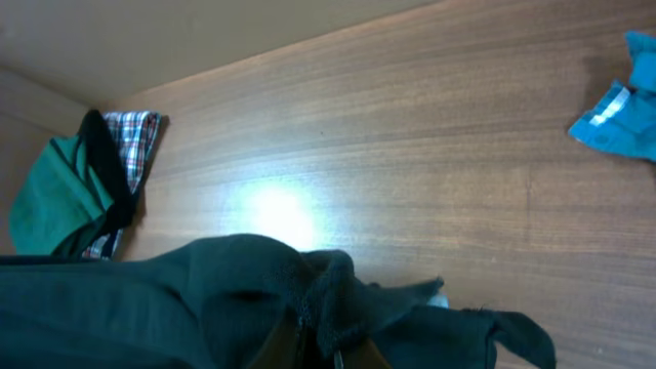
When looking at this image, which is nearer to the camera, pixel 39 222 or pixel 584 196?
pixel 584 196

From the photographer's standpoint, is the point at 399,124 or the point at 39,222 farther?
the point at 39,222

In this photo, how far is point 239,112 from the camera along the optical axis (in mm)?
663

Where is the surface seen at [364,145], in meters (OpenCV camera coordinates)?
(0.060, -0.059, 0.506)

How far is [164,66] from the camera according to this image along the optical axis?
75.6 cm

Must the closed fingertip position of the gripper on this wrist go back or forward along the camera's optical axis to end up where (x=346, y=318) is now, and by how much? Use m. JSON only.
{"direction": "back", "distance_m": 0.022}

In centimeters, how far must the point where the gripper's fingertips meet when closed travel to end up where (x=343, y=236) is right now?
38.6

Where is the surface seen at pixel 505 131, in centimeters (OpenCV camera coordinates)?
(22.8, -6.5, 41.5)

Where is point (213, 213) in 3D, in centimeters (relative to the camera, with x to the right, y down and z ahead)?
(-20.5, 5.6, 61.5)

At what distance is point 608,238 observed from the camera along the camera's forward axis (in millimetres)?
338

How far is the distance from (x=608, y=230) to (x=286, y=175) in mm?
423

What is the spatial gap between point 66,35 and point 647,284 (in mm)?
998

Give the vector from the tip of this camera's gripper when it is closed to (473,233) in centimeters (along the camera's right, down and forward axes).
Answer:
(17.9, 2.5, 30.4)

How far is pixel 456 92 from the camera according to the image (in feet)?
1.511

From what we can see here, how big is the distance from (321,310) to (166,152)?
2.485ft

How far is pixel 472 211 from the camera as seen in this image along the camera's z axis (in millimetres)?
407

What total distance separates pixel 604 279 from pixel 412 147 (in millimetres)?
256

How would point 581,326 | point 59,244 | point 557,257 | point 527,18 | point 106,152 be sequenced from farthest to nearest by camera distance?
point 106,152, point 59,244, point 527,18, point 557,257, point 581,326

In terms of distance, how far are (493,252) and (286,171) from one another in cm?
33.1

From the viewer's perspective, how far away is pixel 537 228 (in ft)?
1.213

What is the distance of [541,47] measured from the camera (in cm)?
42.4

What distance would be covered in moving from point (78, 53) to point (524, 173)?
0.903 meters

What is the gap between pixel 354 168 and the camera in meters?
0.503

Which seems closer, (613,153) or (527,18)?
(613,153)

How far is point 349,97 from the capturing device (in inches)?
21.48

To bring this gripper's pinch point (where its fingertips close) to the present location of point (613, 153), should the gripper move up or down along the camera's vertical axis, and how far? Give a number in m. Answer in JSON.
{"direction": "up", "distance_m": 0.068}

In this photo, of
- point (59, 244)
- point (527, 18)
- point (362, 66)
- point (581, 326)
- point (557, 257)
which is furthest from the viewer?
point (59, 244)
